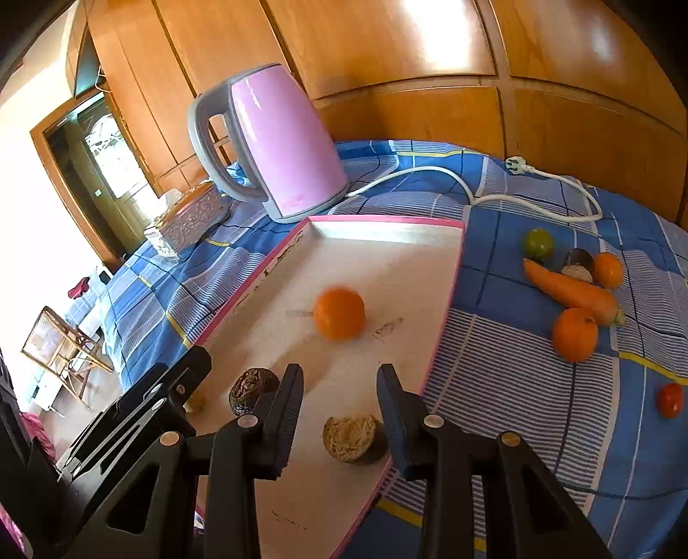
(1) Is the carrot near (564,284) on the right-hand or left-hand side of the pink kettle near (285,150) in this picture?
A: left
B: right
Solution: B
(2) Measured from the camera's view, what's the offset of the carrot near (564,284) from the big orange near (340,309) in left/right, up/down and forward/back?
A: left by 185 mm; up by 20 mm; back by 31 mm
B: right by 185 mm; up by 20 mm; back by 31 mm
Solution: B
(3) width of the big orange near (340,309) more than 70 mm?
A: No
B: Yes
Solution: A
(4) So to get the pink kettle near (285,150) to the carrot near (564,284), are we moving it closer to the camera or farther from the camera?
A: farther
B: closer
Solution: B
